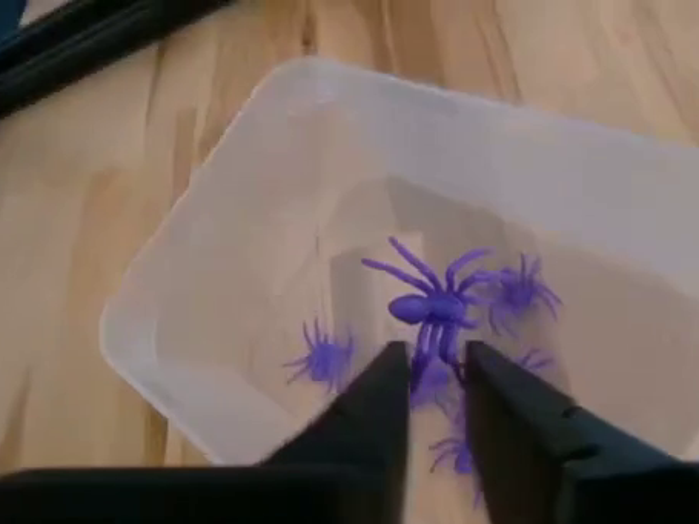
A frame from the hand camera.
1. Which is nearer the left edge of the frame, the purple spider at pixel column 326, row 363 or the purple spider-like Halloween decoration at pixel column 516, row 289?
The purple spider
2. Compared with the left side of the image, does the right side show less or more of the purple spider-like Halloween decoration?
More
